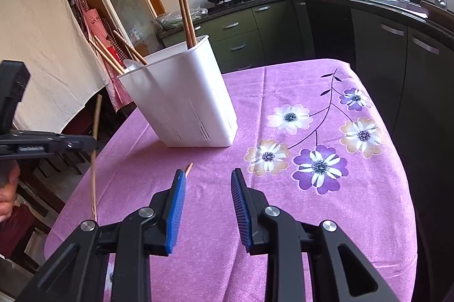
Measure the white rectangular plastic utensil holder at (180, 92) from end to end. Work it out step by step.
Physical span ~ 16.5 cm
Edge pixels: (161, 50), (195, 146)
Span in pixels = sqrt((195 - 161)**2 + (146 - 50)**2) = 102 px
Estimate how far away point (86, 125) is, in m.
1.658
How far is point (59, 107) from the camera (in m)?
0.864
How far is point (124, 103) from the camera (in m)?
1.301
